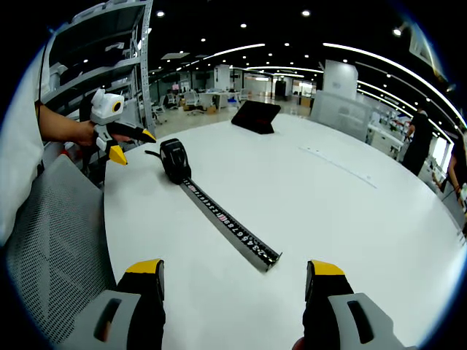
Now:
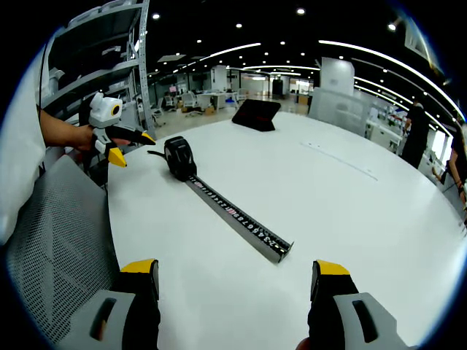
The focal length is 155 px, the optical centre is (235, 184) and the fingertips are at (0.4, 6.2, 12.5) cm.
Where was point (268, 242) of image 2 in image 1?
[256, 251]
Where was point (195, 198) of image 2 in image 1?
[189, 202]
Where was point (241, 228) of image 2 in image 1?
[231, 235]
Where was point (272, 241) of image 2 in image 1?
[261, 250]
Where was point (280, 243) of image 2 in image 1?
[269, 253]
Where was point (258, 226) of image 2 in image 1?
[248, 234]
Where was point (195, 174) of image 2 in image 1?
[189, 177]
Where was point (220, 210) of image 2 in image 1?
[211, 216]
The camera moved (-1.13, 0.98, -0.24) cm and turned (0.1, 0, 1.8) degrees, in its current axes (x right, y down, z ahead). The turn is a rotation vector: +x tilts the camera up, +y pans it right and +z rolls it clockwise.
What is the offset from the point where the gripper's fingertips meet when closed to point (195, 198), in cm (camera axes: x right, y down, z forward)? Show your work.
In image 1: (189, 202)
Lens distortion: small
With the camera's turn undone = (189, 202) rotated by (-0.1, 0, -1.8) degrees = (190, 204)
Parallax in y = 204 - 198 = 6 px, too small to triangulate
Depth by eye: about 26.8 cm
Right of the camera: about -7.1 cm
Down from the camera: about 2.5 cm
From the fingertips = (right, down, depth) - fingertips = (-7.1, 2.5, 26.8) - (0.4, 6.2, 12.5) = (-7.5, -3.7, 14.3) cm
Between the fingers? no
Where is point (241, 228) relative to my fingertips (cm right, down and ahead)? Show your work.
In image 1: (231, 235)
Lens distortion: small
With the camera's turn undone = (231, 235) rotated by (-0.1, 0, -1.8) degrees = (233, 235)
Parallax in x = 233 - 241 = -8 px, too small to triangulate
Depth by eye: about 20.8 cm
Right of the camera: about 0.8 cm
Down from the camera: about 6.1 cm
From the fingertips = (right, down, depth) - fingertips = (0.8, 6.1, 20.8) - (0.4, 6.2, 12.5) = (0.4, -0.1, 8.3) cm
Between the fingers? no
